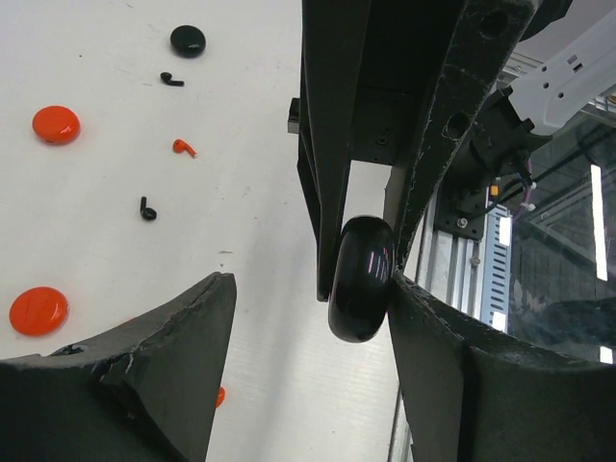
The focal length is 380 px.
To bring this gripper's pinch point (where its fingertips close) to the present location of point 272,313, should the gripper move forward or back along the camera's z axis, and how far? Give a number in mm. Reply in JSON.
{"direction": "forward", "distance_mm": 277}

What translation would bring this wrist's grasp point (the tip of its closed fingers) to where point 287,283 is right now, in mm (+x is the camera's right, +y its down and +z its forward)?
(-25, 39, 293)

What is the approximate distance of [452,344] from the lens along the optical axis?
3.09 inches

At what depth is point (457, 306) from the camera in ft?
1.560

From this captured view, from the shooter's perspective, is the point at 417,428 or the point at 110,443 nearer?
the point at 110,443

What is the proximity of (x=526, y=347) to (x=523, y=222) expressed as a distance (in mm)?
543

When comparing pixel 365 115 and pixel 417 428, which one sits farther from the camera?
pixel 365 115

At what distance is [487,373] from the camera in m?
0.061

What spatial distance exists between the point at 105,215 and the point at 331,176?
378 millimetres

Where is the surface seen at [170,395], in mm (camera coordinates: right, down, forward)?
(-31, 36, 84)

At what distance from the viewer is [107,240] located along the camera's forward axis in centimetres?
42.2

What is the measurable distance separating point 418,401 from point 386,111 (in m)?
0.117

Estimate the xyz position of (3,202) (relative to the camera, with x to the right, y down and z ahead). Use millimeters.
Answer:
(-340, -36, 416)

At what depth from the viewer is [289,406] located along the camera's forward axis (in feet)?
1.290

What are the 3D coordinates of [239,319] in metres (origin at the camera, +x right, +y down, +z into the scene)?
(-0.077, 0.093, 0.417)

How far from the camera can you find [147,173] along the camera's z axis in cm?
46.1

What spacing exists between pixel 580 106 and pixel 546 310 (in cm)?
26.2

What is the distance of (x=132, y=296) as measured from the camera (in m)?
0.404

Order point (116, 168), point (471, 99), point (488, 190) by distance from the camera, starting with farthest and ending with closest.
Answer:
1. point (488, 190)
2. point (116, 168)
3. point (471, 99)

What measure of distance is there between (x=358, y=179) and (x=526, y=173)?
0.203 meters

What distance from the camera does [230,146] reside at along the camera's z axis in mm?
498

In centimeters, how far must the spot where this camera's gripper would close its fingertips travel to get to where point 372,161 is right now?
7.9

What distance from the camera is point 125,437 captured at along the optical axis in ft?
0.223

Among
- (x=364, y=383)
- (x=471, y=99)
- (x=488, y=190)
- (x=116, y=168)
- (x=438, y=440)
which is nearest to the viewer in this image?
(x=438, y=440)

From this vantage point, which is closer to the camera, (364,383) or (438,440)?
(438,440)

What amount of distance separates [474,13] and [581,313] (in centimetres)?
53.9

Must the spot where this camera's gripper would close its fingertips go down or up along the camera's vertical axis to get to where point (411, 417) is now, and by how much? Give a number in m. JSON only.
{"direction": "down", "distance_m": 0.034}
